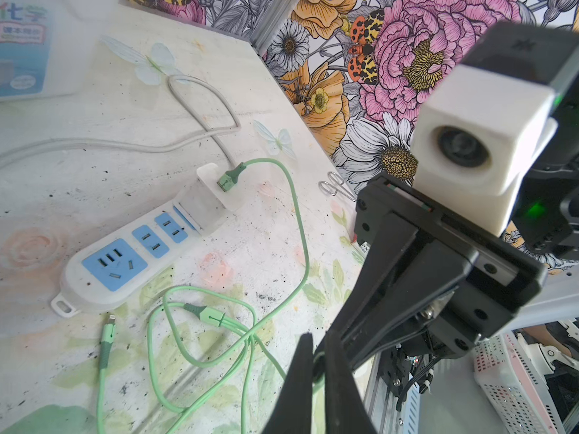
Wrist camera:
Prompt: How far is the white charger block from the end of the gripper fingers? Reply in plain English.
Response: The distance from the fingertips to the white charger block is 0.215 m.

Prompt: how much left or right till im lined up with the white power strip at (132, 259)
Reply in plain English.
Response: The left/right displacement of the white power strip relative to the tool tip is 0.173 m left.

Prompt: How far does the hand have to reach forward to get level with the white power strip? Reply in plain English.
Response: The gripper's remaining advance to be level with the white power strip is 0.118 m.

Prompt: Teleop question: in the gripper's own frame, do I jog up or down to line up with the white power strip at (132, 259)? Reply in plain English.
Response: In the tool frame, the vertical direction toward the white power strip at (132, 259) is down.

